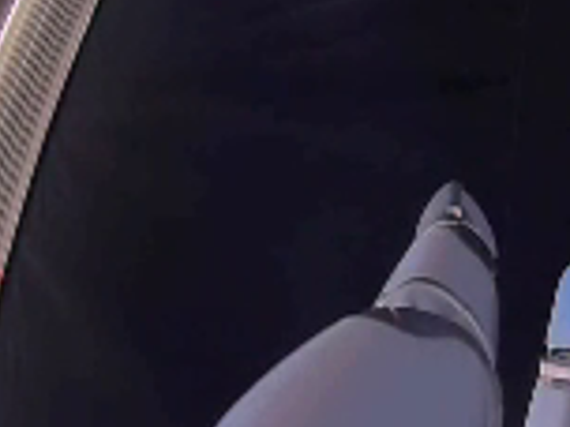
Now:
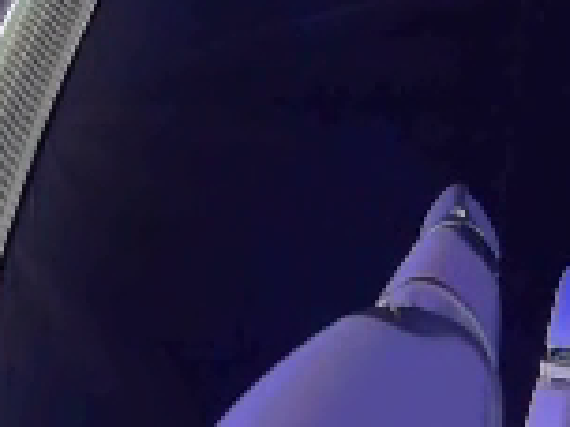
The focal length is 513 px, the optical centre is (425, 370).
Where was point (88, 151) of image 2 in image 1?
[92, 149]
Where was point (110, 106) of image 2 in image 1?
[114, 103]
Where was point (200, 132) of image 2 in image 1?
[204, 125]
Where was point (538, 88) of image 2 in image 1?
[541, 70]
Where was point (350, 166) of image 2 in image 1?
[354, 153]
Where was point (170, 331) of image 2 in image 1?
[177, 323]
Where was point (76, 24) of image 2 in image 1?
[78, 23]
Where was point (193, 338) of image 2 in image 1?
[200, 330]
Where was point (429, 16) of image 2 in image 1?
[431, 2]
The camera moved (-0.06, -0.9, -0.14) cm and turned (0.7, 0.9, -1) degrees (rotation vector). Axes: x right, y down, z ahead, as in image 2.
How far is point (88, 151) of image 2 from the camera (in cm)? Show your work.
Match in image 1: (92, 149)
Lens distortion: too large to triangulate
Depth by eye ≈ 107.4 cm
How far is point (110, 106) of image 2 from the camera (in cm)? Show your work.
Match in image 1: (114, 103)
Lens distortion: too large to triangulate
Depth by eye ≈ 108.4 cm
